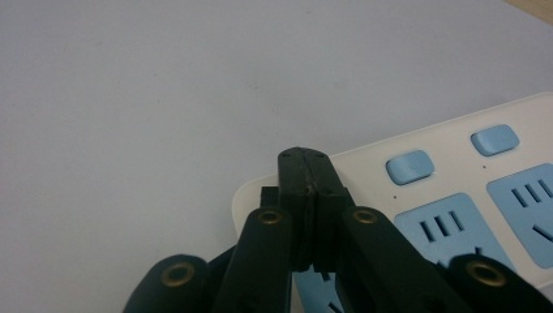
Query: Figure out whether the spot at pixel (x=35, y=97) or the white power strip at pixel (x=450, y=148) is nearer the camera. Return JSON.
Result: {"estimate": "white power strip at pixel (x=450, y=148)"}
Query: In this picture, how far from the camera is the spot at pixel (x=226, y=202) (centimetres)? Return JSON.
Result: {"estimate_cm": 13.8}
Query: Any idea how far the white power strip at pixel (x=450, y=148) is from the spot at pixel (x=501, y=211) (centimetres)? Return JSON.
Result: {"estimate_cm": 3.0}
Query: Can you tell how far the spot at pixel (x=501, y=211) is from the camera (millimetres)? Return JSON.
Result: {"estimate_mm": 108}
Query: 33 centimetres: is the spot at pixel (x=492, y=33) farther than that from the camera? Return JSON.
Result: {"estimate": false}
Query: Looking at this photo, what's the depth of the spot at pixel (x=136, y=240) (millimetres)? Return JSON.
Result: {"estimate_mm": 130}
